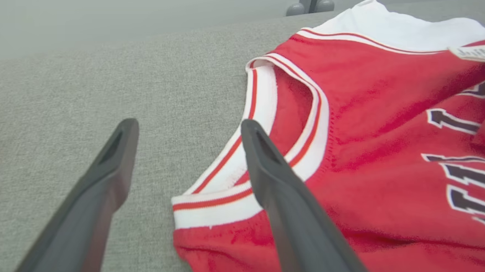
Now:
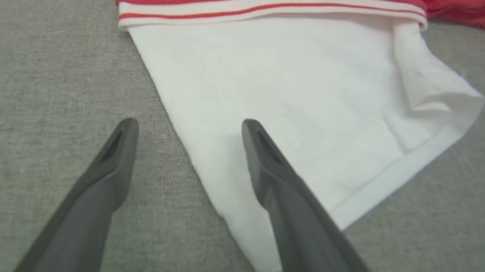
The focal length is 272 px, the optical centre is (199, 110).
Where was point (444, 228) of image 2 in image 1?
out of view
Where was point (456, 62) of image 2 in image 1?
out of view
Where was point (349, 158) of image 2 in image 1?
out of view
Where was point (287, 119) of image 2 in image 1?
out of view
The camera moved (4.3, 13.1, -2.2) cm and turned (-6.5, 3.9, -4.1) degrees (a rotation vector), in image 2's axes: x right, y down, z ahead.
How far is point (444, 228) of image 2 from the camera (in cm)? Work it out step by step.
In image 1: out of view, so can't triangulate
Estimated depth ≈ 9.7 cm
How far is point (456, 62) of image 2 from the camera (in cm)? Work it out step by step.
In image 1: out of view, so can't triangulate
Estimated depth ≈ 14.1 cm
